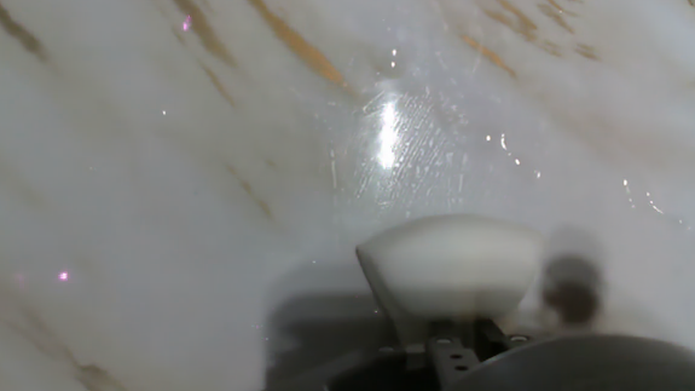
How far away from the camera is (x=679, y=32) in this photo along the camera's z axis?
9.09 inches

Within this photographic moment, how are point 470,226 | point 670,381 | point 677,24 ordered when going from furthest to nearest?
point 677,24 → point 470,226 → point 670,381

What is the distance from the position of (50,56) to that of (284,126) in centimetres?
10.0

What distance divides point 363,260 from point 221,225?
6.1cm

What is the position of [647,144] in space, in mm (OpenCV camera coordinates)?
(128, -22, 230)

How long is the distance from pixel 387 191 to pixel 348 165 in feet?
0.065

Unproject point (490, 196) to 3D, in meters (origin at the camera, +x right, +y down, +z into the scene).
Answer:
(0.061, 0.001, 0.230)

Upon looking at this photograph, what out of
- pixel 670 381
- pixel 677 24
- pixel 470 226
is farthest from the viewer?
pixel 677 24

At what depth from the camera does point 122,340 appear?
229 millimetres

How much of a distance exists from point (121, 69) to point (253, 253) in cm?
9.3

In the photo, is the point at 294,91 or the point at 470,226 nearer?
the point at 470,226

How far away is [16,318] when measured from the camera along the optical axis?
22.9 centimetres

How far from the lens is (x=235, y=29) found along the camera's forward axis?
0.232 metres

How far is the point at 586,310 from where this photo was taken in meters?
0.228

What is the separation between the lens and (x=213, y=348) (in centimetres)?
22.8

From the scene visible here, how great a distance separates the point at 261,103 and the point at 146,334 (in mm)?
106

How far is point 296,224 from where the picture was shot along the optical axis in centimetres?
23.0

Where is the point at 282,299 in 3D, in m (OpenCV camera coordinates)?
(-0.027, 0.043, 0.229)

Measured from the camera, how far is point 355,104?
0.759ft

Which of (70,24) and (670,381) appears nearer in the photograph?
(670,381)

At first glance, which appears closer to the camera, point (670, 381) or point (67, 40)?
point (670, 381)

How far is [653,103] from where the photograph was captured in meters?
0.230

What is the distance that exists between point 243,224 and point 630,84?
0.573 ft
